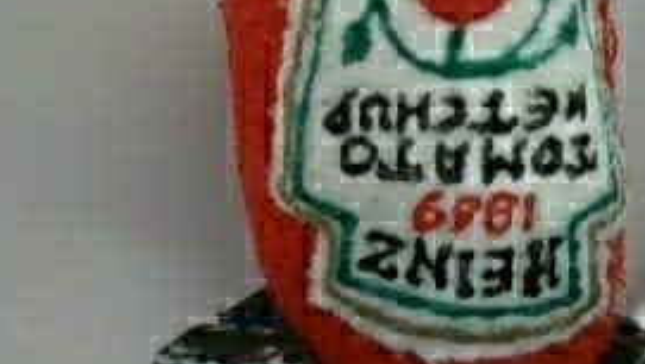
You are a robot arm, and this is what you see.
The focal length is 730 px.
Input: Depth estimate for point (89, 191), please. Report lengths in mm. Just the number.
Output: 195
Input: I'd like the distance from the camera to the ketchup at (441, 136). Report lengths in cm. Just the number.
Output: 10.8
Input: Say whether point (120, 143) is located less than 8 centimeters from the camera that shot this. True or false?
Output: false
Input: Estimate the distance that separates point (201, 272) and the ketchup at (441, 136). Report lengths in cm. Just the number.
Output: 10.7
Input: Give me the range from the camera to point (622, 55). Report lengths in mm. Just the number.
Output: 203
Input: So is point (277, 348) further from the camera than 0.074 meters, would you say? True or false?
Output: true
